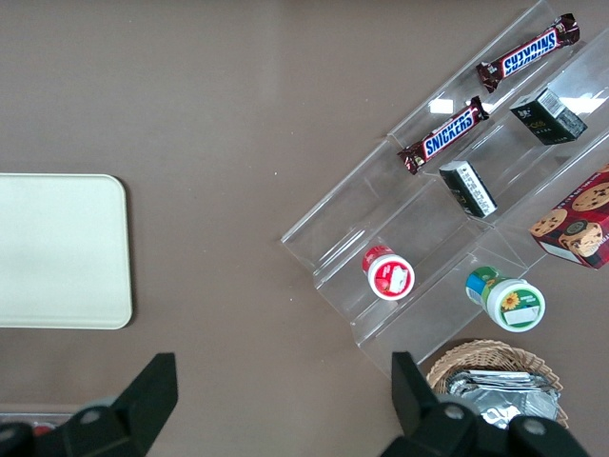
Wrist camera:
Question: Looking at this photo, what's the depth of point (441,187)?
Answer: Roughly 57.9 cm.

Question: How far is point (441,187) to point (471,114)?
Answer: Roughly 12.5 cm.

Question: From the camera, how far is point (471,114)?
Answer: Roughly 48.6 cm.

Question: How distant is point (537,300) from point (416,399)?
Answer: Roughly 32.2 cm.

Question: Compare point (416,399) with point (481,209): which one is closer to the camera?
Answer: Point (416,399).

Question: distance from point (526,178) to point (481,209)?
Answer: Roughly 17.6 cm.

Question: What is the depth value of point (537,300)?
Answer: Roughly 36.9 cm.

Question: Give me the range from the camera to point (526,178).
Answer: Roughly 56.9 cm.

